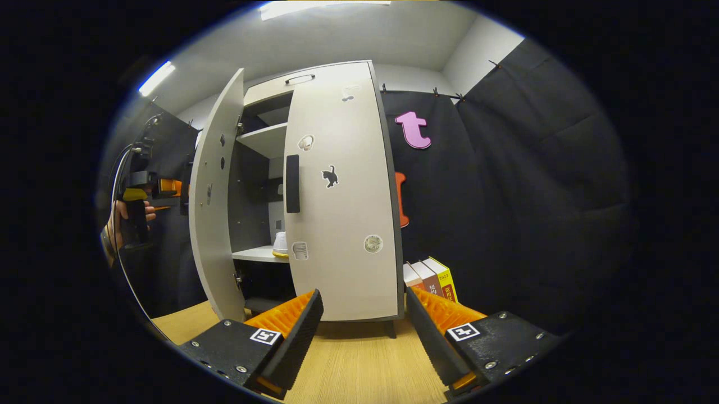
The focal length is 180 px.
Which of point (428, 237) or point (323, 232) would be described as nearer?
point (323, 232)

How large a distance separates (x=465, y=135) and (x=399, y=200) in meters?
0.637

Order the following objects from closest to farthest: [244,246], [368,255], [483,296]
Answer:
[368,255] < [244,246] < [483,296]

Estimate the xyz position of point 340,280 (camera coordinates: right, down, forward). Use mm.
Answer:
(-48, 201, 393)

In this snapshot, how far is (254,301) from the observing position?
452 millimetres

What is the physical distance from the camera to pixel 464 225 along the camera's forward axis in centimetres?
81.5

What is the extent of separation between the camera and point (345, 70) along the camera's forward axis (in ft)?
1.570

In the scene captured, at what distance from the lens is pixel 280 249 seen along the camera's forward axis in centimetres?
45.2

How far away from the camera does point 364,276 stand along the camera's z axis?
394 millimetres

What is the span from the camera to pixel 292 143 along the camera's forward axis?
0.430 meters

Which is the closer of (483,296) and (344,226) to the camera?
(344,226)

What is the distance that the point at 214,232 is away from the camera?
38.6 cm

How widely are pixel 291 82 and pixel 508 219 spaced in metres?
1.166

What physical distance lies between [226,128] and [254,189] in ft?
1.016

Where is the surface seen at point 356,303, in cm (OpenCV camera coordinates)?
(-1.0, 27.6, 38.8)

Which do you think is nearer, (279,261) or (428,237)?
(279,261)

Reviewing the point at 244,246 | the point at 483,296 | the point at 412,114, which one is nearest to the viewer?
the point at 244,246

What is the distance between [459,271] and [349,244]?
0.733 metres

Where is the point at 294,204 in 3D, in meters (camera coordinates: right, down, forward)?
(-0.140, -0.005, 0.364)

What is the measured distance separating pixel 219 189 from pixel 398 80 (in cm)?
192.2

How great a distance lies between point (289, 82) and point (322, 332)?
3.376 ft

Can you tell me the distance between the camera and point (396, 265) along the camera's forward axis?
15.53 inches

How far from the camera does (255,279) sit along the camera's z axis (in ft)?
1.755
